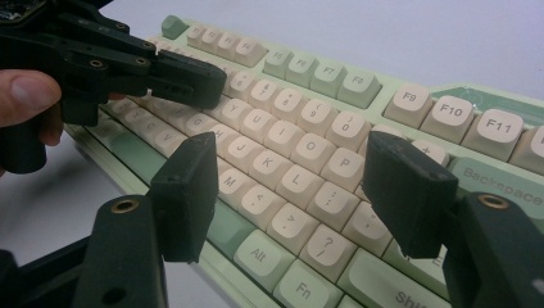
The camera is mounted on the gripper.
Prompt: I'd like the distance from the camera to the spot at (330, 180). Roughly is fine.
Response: 13 centimeters

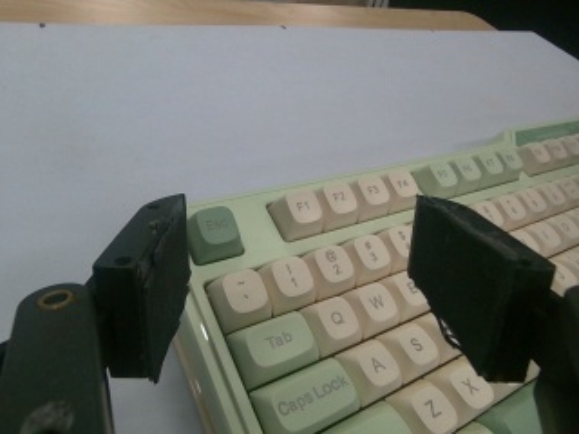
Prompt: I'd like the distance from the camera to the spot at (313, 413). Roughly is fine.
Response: 12 centimeters

